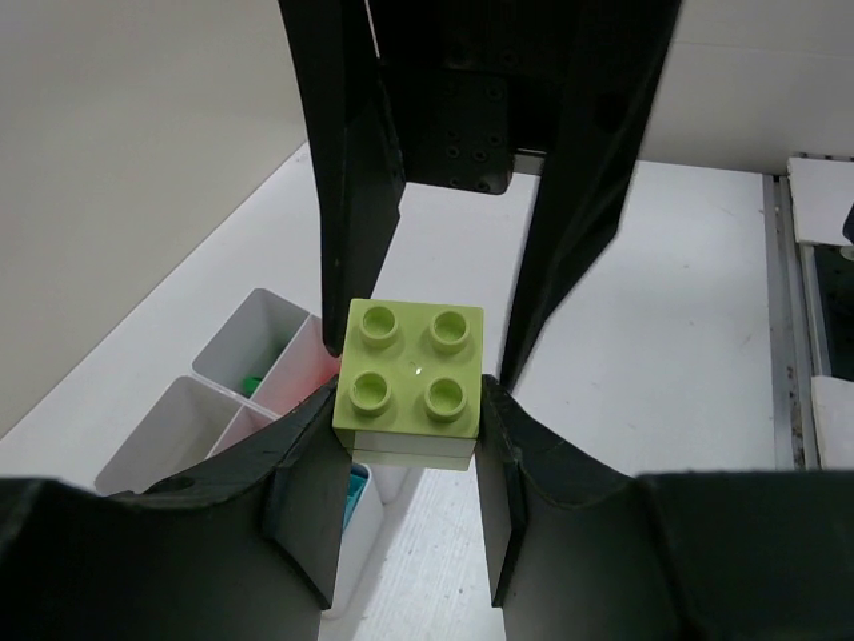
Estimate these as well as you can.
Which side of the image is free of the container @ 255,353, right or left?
Right.
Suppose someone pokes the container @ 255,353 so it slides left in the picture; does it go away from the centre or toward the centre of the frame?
Away from the centre.
